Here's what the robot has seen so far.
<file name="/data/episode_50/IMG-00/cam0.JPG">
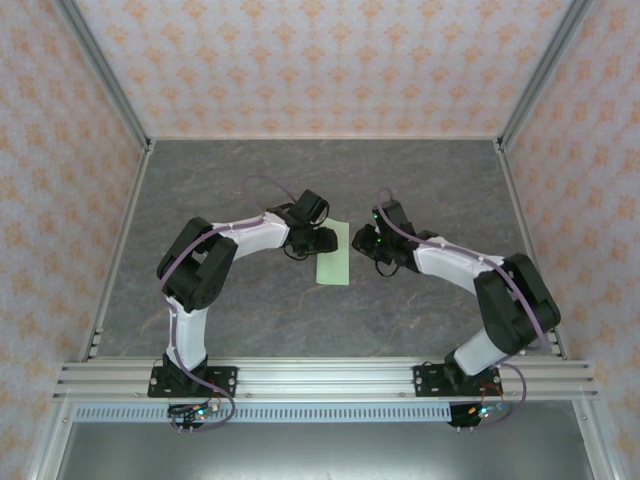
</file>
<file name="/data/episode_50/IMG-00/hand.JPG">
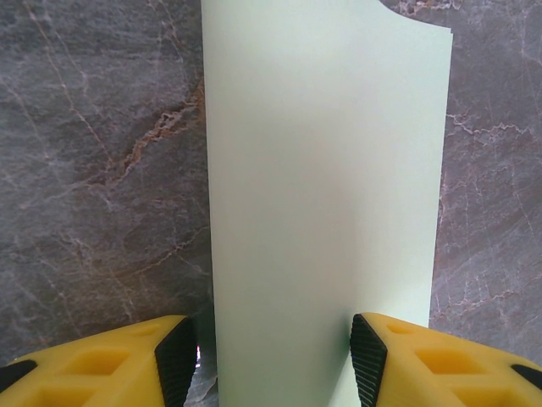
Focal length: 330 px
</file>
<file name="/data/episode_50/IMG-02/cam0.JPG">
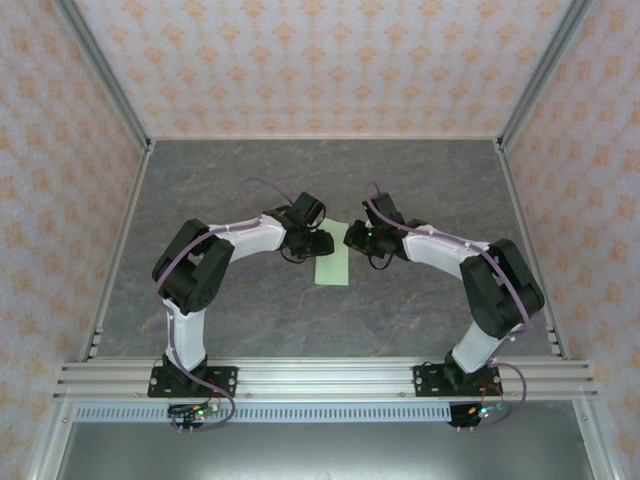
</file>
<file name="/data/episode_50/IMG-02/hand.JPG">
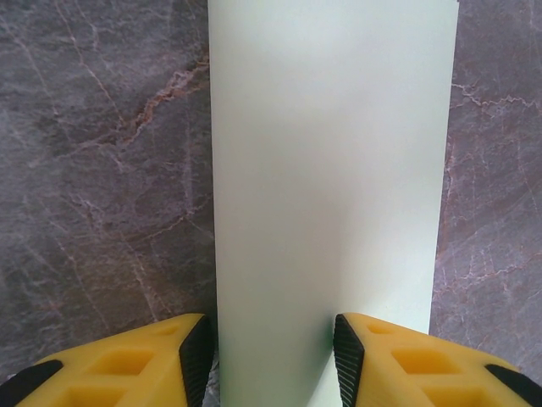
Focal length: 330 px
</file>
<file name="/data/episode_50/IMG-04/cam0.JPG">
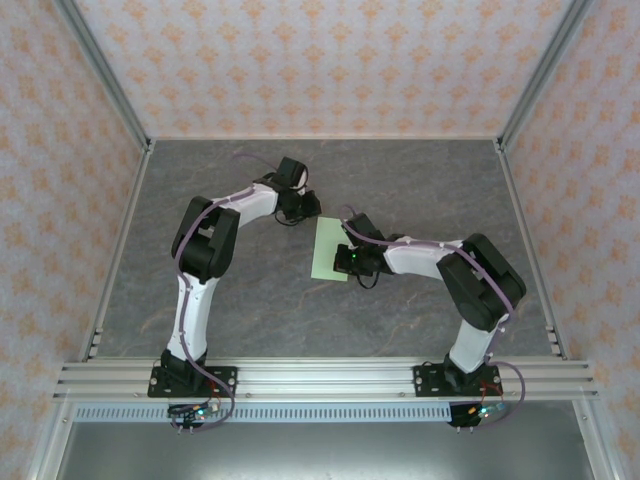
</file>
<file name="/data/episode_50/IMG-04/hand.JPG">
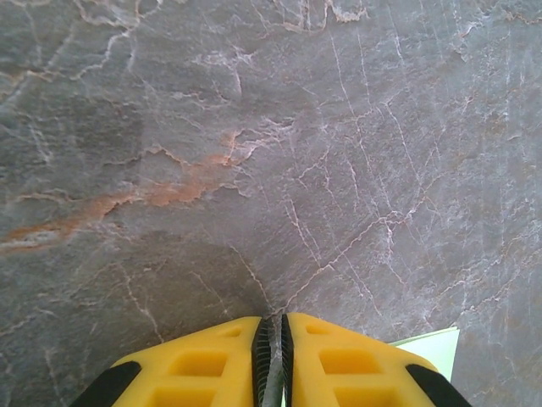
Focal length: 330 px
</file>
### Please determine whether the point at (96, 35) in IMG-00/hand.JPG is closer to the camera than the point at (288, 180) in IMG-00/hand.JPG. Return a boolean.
true

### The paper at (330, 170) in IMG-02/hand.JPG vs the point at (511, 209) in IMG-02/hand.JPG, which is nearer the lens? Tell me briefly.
The paper at (330, 170) in IMG-02/hand.JPG.

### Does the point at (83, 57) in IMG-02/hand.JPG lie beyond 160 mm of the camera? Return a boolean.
false

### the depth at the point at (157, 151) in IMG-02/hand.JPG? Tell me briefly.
Estimated at 80 mm.

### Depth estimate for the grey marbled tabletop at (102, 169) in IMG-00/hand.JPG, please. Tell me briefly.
Estimated at 78 mm.

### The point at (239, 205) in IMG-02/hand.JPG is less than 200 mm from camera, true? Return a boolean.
true

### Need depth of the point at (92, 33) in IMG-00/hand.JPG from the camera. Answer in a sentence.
It's roughly 73 mm from the lens.

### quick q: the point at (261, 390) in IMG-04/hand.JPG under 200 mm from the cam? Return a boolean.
true

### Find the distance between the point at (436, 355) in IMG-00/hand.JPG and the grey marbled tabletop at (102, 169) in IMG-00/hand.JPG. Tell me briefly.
Approximately 85 mm.

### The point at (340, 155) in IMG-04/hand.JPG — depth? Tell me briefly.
100 mm.

